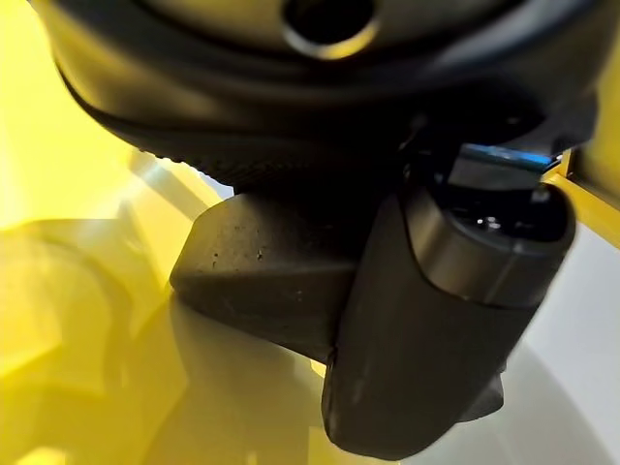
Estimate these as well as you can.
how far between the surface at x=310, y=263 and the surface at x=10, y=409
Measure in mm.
83 millimetres
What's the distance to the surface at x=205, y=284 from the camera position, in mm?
91 millimetres
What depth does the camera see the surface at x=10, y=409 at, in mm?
70 millimetres
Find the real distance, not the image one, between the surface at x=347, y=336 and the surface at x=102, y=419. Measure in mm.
76 millimetres
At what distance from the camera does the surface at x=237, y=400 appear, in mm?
110 millimetres
